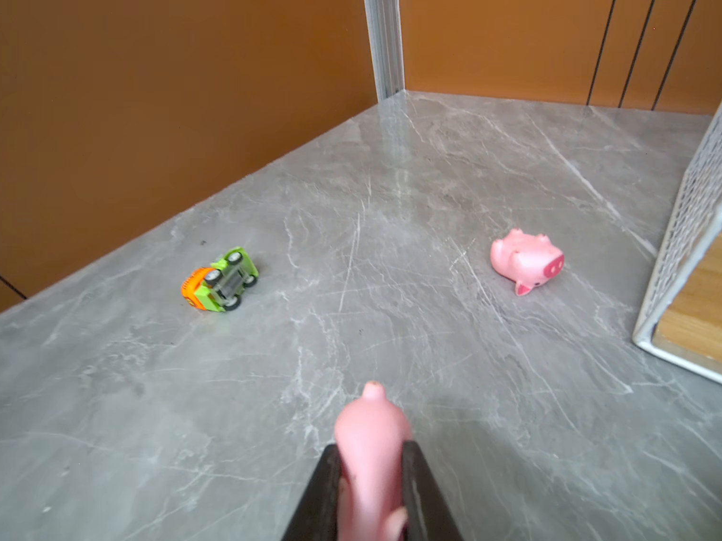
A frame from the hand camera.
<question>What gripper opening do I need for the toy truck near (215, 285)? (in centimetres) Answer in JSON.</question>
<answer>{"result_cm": 3.5}</answer>
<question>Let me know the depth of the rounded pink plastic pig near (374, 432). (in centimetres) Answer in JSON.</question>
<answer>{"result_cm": 8.8}</answer>
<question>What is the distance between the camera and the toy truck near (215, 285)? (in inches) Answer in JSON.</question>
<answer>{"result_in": 9.3}</answer>
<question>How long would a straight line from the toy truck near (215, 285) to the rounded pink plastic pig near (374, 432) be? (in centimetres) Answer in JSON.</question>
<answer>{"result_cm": 18.9}</answer>
